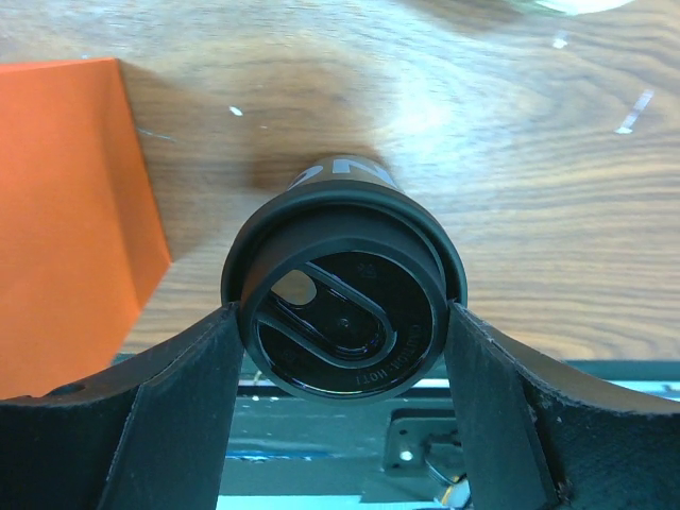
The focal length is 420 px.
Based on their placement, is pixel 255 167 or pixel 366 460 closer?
pixel 255 167

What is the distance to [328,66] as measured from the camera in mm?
205

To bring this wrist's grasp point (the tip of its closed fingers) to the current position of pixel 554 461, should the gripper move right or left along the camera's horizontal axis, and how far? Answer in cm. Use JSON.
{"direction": "right", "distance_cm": 3.6}

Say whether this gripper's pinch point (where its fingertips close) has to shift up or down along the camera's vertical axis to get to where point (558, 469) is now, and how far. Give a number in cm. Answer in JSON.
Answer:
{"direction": "down", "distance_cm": 1.7}

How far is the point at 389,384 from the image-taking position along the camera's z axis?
152 millimetres

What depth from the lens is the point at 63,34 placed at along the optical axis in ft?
0.625

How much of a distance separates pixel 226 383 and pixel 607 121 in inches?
9.23

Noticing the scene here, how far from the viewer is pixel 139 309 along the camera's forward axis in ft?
0.684

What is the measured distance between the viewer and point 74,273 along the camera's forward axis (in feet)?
0.517

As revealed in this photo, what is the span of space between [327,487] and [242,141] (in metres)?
0.291

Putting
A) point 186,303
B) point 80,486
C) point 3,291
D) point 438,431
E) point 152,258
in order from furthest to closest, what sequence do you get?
1. point 438,431
2. point 186,303
3. point 152,258
4. point 3,291
5. point 80,486

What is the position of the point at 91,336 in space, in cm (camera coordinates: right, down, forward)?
(-10.4, 3.0, 16.7)

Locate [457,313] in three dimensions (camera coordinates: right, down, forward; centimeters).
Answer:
(3.5, 1.7, 13.4)

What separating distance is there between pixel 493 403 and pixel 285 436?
0.856ft

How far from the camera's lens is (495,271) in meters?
0.268

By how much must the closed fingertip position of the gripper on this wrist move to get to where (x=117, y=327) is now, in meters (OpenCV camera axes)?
(-0.102, 0.012, 0.036)

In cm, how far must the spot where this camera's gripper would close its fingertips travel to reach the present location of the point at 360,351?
1.6

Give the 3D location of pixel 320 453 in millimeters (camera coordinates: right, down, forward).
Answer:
(-23, 154, 335)

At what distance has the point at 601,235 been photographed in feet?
0.856

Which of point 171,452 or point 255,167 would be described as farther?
point 255,167

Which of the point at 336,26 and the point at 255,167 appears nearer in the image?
the point at 336,26

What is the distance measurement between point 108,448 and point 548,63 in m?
0.240

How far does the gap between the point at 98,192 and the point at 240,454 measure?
0.786 feet

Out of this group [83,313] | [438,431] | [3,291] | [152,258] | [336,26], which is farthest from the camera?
[438,431]

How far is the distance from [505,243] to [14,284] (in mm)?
241

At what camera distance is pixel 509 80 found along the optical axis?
0.699 ft

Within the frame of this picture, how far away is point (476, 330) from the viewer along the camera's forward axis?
115 millimetres
